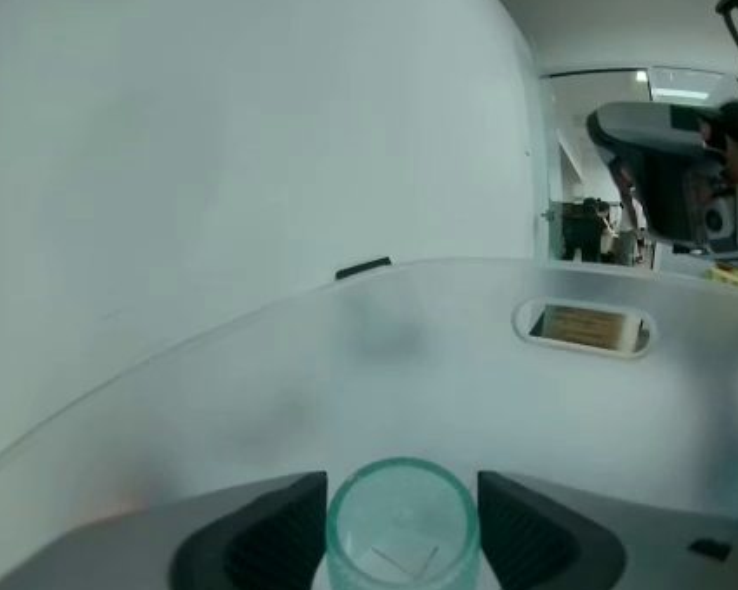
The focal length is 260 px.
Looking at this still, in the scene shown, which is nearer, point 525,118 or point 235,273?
point 235,273

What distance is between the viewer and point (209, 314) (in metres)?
0.364

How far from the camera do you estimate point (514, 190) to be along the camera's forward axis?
115.1cm

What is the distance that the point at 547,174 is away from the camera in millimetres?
1329

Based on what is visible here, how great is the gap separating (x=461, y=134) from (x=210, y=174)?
78.0 centimetres

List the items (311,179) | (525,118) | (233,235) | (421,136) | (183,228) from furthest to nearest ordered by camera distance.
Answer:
1. (525,118)
2. (421,136)
3. (311,179)
4. (233,235)
5. (183,228)

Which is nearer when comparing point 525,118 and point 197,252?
point 197,252

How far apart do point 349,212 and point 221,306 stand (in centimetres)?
30.2

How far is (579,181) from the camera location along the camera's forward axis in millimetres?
3632

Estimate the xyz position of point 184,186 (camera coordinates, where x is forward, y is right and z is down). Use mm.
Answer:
(336, -259, -162)

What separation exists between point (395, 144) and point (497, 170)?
2.092ft

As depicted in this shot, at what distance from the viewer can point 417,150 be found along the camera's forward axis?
66.7 cm

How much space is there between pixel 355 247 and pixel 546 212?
54.37 inches

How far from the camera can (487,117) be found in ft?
3.083

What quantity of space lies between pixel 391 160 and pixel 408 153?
0.074m

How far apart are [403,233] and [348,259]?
18.2 cm

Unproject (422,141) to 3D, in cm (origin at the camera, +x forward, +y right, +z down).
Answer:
(68.0, 13.6, -42.4)

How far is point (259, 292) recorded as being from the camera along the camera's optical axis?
1.376 feet

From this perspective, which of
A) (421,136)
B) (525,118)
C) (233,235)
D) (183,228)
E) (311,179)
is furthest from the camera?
(525,118)

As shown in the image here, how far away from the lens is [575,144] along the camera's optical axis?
3.311 meters

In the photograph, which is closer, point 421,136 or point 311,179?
point 311,179

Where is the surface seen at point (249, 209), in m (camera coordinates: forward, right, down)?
(0.404, -0.188, -0.139)

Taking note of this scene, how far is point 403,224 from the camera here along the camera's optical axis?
64.2 centimetres
